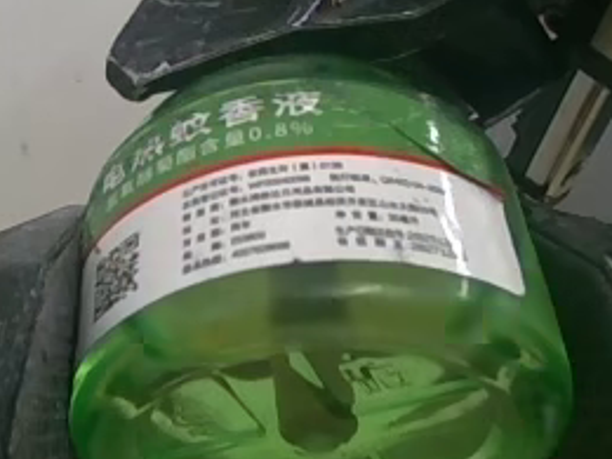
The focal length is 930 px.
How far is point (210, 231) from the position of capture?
72mm

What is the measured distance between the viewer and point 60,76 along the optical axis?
33.3cm

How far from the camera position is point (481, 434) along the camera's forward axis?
0.262ft

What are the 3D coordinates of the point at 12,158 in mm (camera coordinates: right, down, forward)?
(-103, -25, 317)

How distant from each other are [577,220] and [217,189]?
0.032 m

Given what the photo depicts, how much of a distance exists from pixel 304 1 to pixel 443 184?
0.023 meters

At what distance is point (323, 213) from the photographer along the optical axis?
0.071 meters

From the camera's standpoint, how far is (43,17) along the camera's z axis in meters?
0.319

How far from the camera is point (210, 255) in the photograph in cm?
7.0

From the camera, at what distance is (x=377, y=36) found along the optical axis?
0.087m

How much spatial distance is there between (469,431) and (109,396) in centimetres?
3.0

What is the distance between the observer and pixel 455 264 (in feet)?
0.233

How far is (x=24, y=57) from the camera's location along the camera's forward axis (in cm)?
31.4

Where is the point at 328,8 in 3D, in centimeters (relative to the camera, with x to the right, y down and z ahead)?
(0.2, -2.0, 8.5)

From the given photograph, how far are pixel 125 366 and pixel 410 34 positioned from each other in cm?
4.2

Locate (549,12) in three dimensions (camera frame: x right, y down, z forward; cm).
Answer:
(3.2, -2.9, 12.3)

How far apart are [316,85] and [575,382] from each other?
0.033 m
